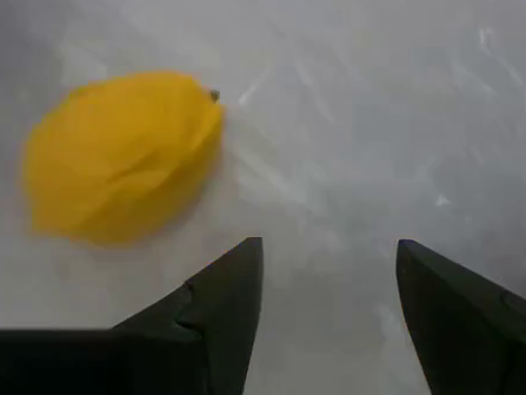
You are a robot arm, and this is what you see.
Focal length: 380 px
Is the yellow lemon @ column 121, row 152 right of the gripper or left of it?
Pretty sure it's left.

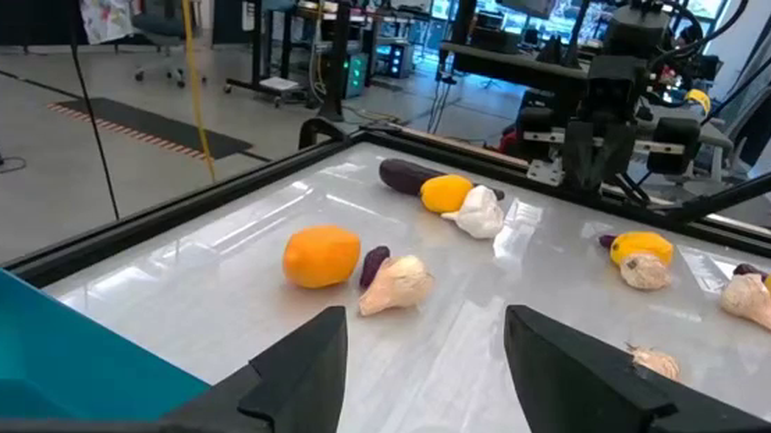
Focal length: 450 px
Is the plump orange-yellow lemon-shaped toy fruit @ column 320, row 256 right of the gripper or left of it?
Pretty sure it's left.

